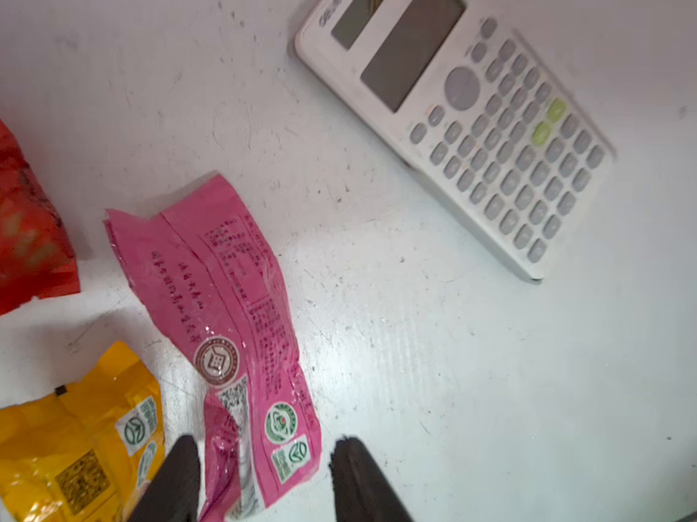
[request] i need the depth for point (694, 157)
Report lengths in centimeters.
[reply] 28.6 cm
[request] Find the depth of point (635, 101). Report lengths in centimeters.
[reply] 26.0 cm
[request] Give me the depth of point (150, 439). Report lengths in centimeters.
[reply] 14.2 cm
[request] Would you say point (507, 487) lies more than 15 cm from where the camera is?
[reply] Yes
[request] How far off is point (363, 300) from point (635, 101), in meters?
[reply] 0.190 m
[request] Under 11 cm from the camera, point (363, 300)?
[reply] No
